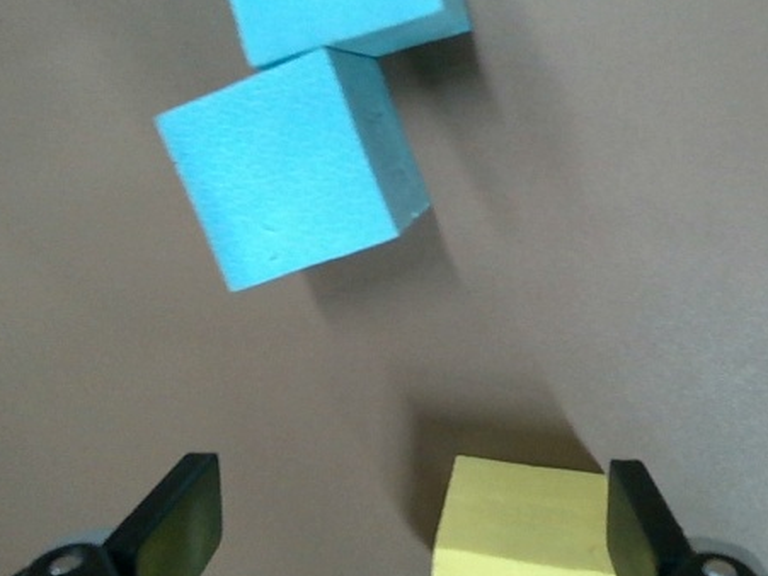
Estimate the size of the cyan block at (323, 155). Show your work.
Physical size ≈ 7.7 cm
Endpoints: (193, 206), (400, 126)
Size in pixels = √((400 − 193)² + (206 − 126)²) = 222 px
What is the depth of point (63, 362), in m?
0.296
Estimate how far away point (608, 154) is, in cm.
24.4
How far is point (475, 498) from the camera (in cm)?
25.2
